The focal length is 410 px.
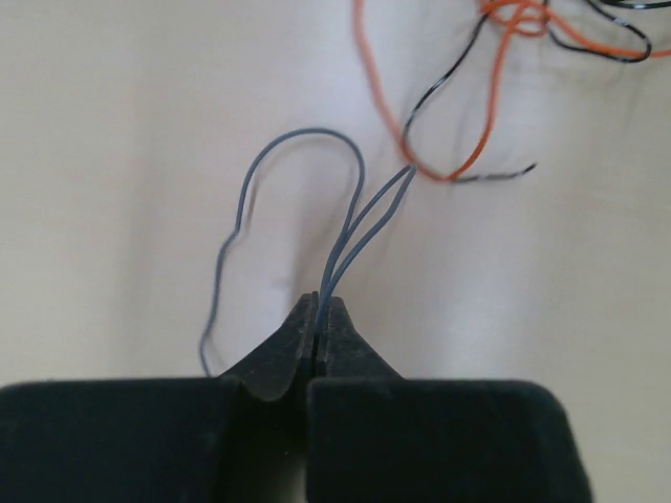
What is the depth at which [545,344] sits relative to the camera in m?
0.17

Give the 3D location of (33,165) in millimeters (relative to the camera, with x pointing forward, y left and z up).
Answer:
(163, 123, 37)

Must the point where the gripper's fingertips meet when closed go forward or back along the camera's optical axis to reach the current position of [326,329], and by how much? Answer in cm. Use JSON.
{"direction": "back", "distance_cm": 4.3}

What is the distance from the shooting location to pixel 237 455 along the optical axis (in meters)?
0.04

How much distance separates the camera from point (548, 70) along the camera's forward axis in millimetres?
146

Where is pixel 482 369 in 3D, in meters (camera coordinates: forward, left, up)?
(0.170, -0.060, -0.047)

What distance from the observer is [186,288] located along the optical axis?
6.68 inches

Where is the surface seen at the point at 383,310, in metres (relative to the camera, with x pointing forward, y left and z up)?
(0.167, -0.018, -0.022)

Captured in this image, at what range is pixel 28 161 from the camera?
0.16m

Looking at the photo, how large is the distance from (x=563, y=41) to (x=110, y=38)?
0.543 feet

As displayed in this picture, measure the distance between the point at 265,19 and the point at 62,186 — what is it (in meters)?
0.10

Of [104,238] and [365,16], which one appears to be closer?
[365,16]

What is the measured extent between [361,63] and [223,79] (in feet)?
0.17

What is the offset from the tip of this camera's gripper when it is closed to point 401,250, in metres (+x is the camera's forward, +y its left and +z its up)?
(0.013, -0.030, 0.019)

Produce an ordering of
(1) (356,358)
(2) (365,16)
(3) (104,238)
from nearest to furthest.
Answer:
(1) (356,358) → (2) (365,16) → (3) (104,238)

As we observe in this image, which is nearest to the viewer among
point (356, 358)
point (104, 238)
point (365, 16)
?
point (356, 358)

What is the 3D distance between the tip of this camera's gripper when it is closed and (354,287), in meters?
0.02

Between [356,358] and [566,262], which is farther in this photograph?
[566,262]

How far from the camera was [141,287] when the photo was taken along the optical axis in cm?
17.1

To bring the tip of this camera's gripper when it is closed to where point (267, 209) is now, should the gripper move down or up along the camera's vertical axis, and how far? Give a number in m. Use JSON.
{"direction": "up", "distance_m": 0.035}

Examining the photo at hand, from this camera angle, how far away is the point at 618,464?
0.18 metres

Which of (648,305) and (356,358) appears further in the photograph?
(648,305)

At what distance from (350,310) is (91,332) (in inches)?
4.44

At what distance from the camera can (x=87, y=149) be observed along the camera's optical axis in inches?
6.32

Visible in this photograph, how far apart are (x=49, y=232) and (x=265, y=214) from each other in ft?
0.30

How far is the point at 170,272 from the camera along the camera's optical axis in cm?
16.9
